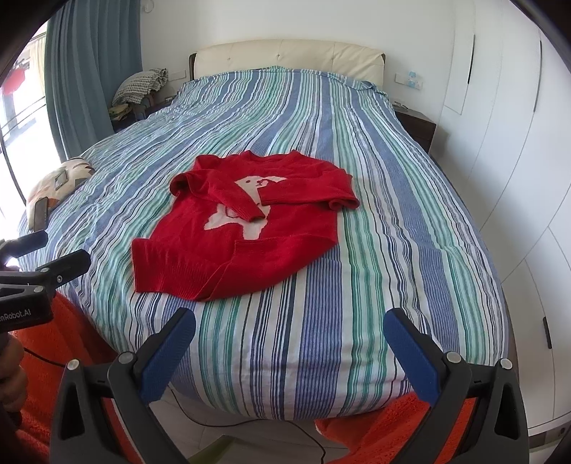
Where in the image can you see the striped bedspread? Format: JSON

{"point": [375, 222]}

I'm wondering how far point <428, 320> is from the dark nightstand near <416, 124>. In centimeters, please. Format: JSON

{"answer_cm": 165.9}

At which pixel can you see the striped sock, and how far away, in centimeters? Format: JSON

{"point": null, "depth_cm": null}

